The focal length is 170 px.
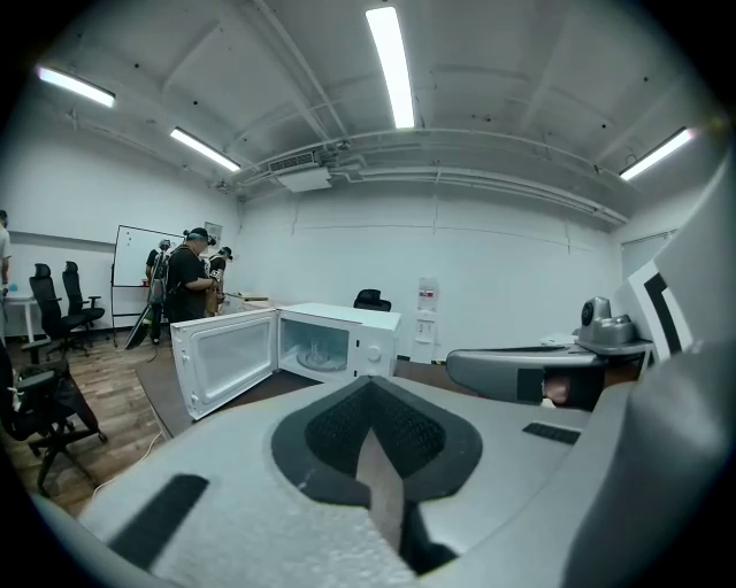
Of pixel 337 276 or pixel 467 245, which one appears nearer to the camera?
pixel 467 245

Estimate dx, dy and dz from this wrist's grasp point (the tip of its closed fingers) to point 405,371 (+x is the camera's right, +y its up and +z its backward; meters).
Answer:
(0.159, -0.303, -0.617)

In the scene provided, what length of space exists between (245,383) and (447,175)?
3.009m

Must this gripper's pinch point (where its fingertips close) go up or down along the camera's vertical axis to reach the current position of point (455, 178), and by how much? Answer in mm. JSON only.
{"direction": "up", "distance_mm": 1695}

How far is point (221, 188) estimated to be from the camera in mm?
2977

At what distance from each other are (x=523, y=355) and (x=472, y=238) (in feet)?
9.626

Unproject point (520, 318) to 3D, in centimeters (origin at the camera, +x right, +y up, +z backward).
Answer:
(236.7, -41.6, -217.7)

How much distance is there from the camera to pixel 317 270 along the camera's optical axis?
3.110 m

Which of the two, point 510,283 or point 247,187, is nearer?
point 510,283

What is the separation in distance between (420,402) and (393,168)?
113.30 inches

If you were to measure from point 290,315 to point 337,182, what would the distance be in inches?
131.91

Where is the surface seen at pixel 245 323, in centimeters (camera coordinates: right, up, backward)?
(-36.6, -9.4, -45.4)

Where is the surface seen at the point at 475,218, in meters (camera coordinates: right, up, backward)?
(1.720, 1.176, -2.401)

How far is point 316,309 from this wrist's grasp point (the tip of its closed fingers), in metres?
0.608

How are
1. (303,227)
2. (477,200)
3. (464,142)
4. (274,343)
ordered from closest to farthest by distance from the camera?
(274,343)
(464,142)
(477,200)
(303,227)

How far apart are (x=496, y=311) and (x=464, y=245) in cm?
114.4

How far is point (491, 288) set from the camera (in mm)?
2324

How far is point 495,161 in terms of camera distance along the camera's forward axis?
1.977 m

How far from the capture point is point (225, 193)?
3.193 m

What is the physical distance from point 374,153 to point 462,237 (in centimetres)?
203.4

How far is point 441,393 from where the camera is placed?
0.253ft

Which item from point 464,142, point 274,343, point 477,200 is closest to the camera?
point 274,343

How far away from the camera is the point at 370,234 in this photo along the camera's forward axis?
2.861 m

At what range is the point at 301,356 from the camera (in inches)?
26.61

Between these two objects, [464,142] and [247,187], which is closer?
[464,142]

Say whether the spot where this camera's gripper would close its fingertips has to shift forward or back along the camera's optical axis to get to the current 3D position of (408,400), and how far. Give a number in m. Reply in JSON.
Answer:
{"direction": "back", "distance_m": 0.037}

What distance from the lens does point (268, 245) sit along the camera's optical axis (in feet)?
11.411
